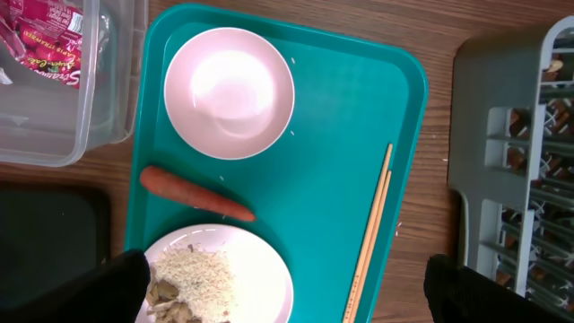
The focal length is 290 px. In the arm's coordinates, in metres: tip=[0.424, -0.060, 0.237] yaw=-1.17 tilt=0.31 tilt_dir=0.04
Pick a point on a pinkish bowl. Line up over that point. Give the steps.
Pinkish bowl: at (230, 89)
Spot straight below the gripper: (263, 157)
Gap right in the picture ≈ -0.036 m
Gap up in the picture ≈ 0.075 m
Picture right, in the arm's axes = (cos(yaw), sin(yaw)) = (cos(-1.17), sin(-1.17)) = (0.390, -0.921)
Picture up, in the arm's axes = (-sin(yaw), cos(yaw)) = (0.921, 0.390)
Move = gap right · picture right + gap up · picture up = -0.036 · (0.390, -0.921) + 0.075 · (0.921, 0.390) = (0.055, 0.062) m
Goal = tip + move = (0.424, -0.060) + (0.055, 0.062) = (0.479, 0.002) m
Length of the move = √(0.055² + 0.062²) = 0.083 m
Lined up to begin with (within 0.02 m)? 0.083 ≥ 0.02, so no
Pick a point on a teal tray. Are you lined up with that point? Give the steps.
Teal tray: at (306, 184)
Spot straight below the gripper: (263, 157)
Gap right in the picture ≈ 0.050 m
Gap up in the picture ≈ -0.032 m
Picture right, in the arm's axes = (cos(yaw), sin(yaw)) = (cos(-1.17), sin(-1.17)) = (0.390, -0.921)
Picture up, in the arm's axes = (-sin(yaw), cos(yaw)) = (0.921, 0.390)
Move = gap right · picture right + gap up · picture up = 0.050 · (0.390, -0.921) + (-0.032) · (0.921, 0.390) = (-0.010, -0.059) m
Goal = tip + move = (0.424, -0.060) + (-0.010, -0.059) = (0.414, -0.119) m
Length of the move = √((-0.010)² + (-0.059)²) = 0.060 m
Lined up (within 0.02 m)? 0.060 ≥ 0.02, so no
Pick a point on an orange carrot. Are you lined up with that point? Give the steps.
Orange carrot: at (166, 185)
Spot straight below the gripper: (263, 157)
Gap right in the picture ≈ -0.100 m
Gap up in the picture ≈ -0.024 m
Picture right, in the arm's axes = (cos(yaw), sin(yaw)) = (cos(-1.17), sin(-1.17)) = (0.390, -0.921)
Picture up, in the arm's axes = (-sin(yaw), cos(yaw)) = (0.921, 0.390)
Move = gap right · picture right + gap up · picture up = -0.100 · (0.390, -0.921) + (-0.024) · (0.921, 0.390) = (-0.061, 0.083) m
Goal = tip + move = (0.424, -0.060) + (-0.061, 0.083) = (0.363, 0.023) m
Length of the move = √((-0.061)² + 0.083²) = 0.103 m
Lined up (within 0.02 m)? 0.103 ≥ 0.02, so no
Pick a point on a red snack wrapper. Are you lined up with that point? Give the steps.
Red snack wrapper: at (40, 22)
Spot straight below the gripper: (263, 157)
Gap right in the picture ≈ -0.206 m
Gap up in the picture ≈ 0.131 m
Picture right, in the arm's axes = (cos(yaw), sin(yaw)) = (cos(-1.17), sin(-1.17)) = (0.390, -0.921)
Picture up, in the arm's axes = (-sin(yaw), cos(yaw)) = (0.921, 0.390)
Move = gap right · picture right + gap up · picture up = -0.206 · (0.390, -0.921) + 0.131 · (0.921, 0.390) = (0.040, 0.241) m
Goal = tip + move = (0.424, -0.060) + (0.040, 0.241) = (0.464, 0.181) m
Length of the move = √(0.040² + 0.241²) = 0.244 m
Lined up (within 0.02 m)? 0.244 ≥ 0.02, so no
